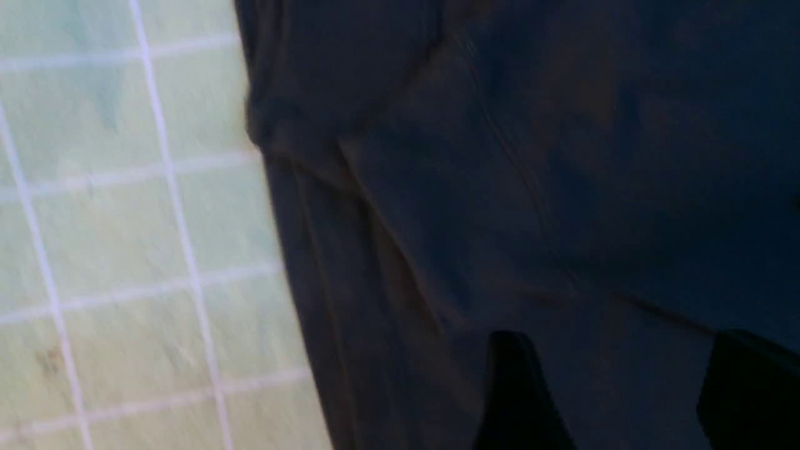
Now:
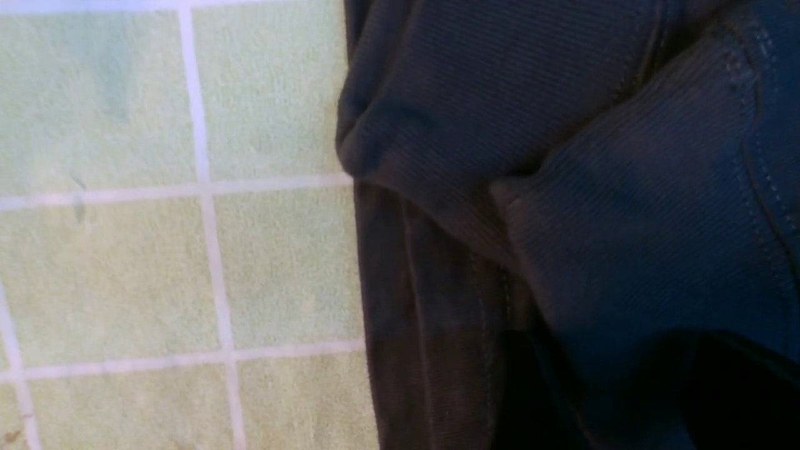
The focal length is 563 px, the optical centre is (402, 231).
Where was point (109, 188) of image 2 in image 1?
[107, 174]
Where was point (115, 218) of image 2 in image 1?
[112, 193]
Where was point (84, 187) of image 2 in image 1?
[91, 174]
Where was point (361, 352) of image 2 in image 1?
[281, 270]
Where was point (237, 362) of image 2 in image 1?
[201, 285]
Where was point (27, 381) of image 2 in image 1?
[62, 312]
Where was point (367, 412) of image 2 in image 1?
[294, 312]
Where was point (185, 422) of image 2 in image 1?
[170, 330]
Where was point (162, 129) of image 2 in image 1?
[138, 133]
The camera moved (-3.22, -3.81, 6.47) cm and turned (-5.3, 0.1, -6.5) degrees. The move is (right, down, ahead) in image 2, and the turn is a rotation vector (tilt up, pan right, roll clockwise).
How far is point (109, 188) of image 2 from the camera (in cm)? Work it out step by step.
Match in image 1: (107, 174)
Lens distortion: small
Without the rotation = (107, 174) rotated by (5.3, -0.1, 6.5) degrees = (112, 87)
Parallax in y = 87 − 188 = -101 px
Pixels from centre = 87 − 231 = -144 px
Depth = (focal length × move down − pixels from centre × move ahead) ÷ parallax = (563 × (-3.81) − (-144) × 6.47) ÷ (-101) = (-2145.03 − (-931.68)) ÷ (-101) = -1213.35 ÷ (-101) = 12.0 cm
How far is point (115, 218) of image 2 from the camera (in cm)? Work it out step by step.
Match in image 1: (112, 193)
Lens distortion: small
Without the rotation = (112, 193) rotated by (5.3, -0.1, 6.5) degrees = (116, 107)
Parallax in y = 107 − 218 = -111 px
Pixels from centre = 107 − 231 = -124 px
Depth = (focal length × move down − pixels from centre × move ahead) ÷ parallax = (563 × (-3.81) − (-124) × 6.47) ÷ (-111) = (-2145.03 − (-802.28)) ÷ (-111) = -1342.75 ÷ (-111) = 12.1 cm
